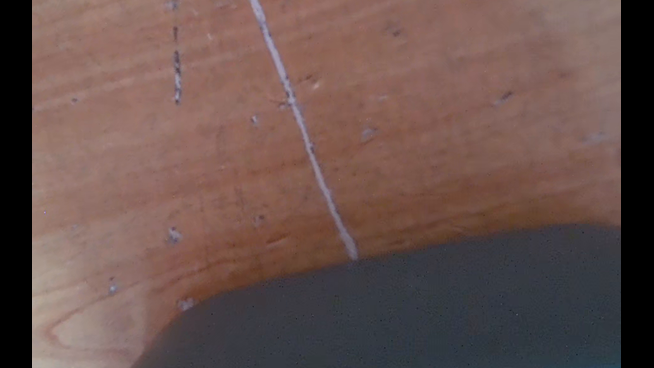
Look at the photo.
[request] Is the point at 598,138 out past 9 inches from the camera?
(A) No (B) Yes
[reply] (A)
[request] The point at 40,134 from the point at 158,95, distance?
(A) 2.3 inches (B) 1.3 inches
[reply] (B)
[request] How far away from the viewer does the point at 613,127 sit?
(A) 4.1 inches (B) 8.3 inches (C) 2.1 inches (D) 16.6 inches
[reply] (A)
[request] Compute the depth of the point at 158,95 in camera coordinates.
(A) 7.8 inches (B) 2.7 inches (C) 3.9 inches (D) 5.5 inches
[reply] (C)
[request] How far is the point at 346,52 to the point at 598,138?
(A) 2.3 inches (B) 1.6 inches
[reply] (A)
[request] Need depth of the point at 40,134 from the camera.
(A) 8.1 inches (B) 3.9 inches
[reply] (B)
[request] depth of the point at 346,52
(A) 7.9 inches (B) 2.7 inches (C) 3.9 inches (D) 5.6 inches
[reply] (C)
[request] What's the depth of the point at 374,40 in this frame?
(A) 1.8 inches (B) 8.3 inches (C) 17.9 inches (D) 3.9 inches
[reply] (D)
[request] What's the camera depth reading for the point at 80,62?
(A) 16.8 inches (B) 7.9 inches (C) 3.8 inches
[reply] (C)
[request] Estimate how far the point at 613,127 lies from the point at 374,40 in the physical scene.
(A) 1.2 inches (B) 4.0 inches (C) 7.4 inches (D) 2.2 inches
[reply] (D)
